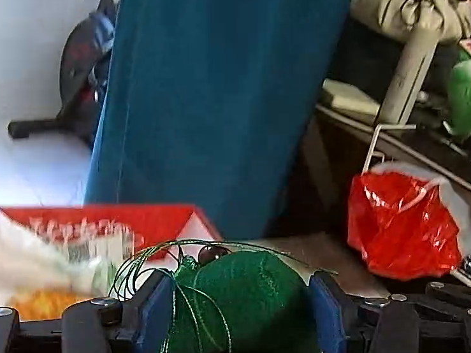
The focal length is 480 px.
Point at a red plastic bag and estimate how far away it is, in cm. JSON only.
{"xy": [401, 227], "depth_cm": 55.6}
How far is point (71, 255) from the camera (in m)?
0.484
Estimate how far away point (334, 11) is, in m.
0.566
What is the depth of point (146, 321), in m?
0.104
